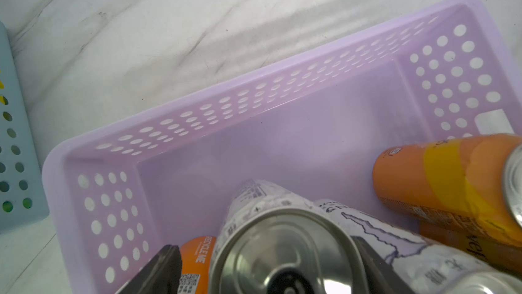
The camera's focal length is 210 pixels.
Move the end effector until it points at the orange can at column 464, row 182 — how far in each direction, sideways and vertical? Measure in centimetres. Leave out the unit. Count right and down as positive. Answer: (+13.1, -0.6)
How far vertically does the lilac basket at column 421, row 79 sit from the gripper's forward line, in the gripper's own frame? Measure in centimetres. Leave out the unit. Count down as positive. Answer: -3.7
In the end effector frame, what up/down move lines me up with the light blue basket at column 5, row 153? Measure in centimetres. Leave out the unit. Use signs: + is down. Answer: -0.1
How far does the lilac basket at column 421, row 79 lie from the point of view of this shot? Measure in centimetres. Leave out the unit. Answer: 21.8
